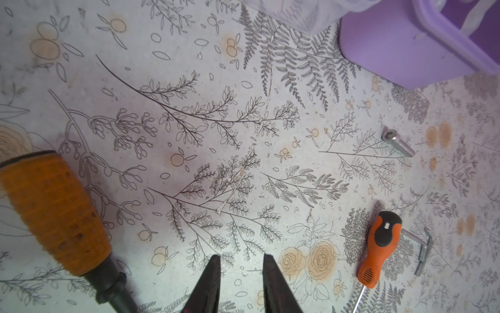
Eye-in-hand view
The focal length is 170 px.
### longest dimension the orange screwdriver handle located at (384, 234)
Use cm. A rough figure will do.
Roughly 8 cm

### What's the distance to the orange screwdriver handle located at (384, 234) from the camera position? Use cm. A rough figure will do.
Roughly 19 cm

